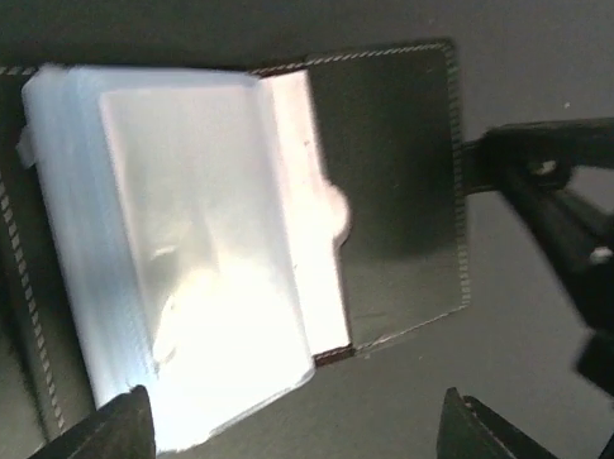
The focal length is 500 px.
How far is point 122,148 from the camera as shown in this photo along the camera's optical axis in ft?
0.370

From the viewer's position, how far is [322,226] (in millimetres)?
160

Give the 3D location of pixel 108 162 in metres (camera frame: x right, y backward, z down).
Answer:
(-0.045, -0.111, -0.015)

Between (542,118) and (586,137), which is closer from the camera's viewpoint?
(586,137)

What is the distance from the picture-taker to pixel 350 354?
0.604 feet

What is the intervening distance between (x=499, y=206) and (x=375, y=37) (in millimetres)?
122

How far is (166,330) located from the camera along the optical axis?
0.114 meters

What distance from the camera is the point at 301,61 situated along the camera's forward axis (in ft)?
0.568

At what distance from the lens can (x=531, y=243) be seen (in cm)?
30.1

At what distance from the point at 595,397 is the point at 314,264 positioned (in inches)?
12.83

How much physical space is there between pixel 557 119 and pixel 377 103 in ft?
0.731

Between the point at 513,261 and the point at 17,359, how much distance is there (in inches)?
9.96

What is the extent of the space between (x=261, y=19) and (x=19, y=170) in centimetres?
9.2

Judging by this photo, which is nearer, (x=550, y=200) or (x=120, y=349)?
(x=120, y=349)

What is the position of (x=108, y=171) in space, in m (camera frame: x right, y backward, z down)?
(-0.044, -0.110, -0.013)

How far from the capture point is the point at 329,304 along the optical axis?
16.7 cm

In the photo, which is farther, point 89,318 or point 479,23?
point 479,23

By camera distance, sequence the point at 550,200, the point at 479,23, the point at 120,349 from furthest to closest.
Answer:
the point at 479,23
the point at 550,200
the point at 120,349

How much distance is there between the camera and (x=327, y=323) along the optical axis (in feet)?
0.553

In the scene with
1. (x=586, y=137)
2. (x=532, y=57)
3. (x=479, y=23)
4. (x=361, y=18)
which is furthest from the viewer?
(x=532, y=57)

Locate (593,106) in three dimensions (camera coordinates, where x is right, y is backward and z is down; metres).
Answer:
(0.216, -0.382, -0.093)

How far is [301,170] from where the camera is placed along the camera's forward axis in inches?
6.07

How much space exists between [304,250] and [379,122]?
0.050 metres
